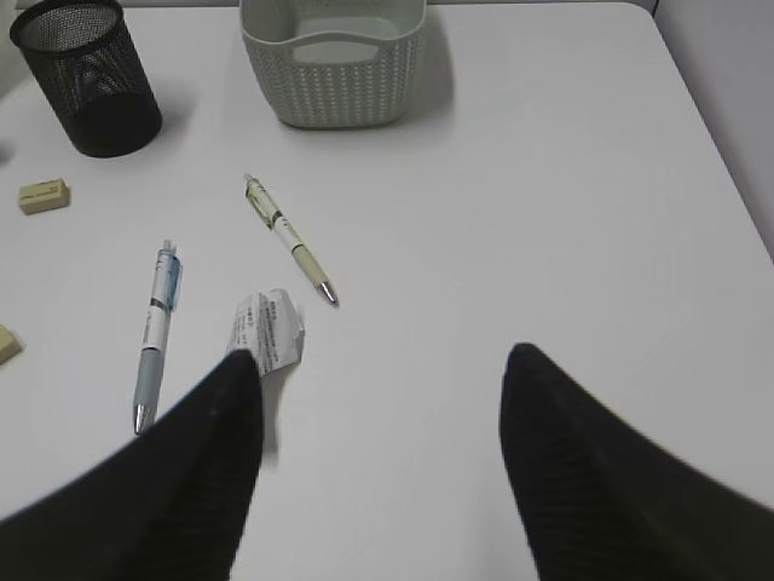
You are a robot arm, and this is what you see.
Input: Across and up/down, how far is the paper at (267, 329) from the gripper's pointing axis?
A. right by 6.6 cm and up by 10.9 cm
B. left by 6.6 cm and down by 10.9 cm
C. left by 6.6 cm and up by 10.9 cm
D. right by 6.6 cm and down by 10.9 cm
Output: B
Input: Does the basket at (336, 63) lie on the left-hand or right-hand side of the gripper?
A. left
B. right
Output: A
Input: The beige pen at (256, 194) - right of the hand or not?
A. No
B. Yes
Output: A
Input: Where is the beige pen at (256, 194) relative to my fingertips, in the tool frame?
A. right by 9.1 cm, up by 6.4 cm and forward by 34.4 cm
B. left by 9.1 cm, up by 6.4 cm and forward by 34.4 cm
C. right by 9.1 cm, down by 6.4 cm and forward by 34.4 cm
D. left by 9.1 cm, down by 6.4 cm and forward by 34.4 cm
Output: D
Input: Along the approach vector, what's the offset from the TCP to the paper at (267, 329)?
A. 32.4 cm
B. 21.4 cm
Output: B
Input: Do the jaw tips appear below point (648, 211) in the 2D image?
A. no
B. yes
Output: B
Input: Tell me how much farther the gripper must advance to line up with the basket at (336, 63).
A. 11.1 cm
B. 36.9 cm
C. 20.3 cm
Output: B
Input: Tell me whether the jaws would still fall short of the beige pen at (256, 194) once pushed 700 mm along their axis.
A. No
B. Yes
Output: A
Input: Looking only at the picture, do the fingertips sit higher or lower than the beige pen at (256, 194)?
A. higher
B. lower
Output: B
